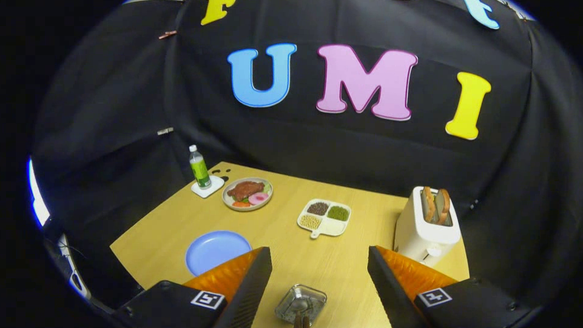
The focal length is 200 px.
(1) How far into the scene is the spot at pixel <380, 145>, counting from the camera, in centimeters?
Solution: 68.6
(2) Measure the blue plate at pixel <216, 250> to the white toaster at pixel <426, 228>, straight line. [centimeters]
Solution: 55.5
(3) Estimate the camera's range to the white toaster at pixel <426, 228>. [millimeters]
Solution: 321
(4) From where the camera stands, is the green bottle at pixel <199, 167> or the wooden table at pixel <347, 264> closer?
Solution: wooden table
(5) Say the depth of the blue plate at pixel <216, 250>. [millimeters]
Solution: 506
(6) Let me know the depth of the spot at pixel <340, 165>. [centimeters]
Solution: 80.6
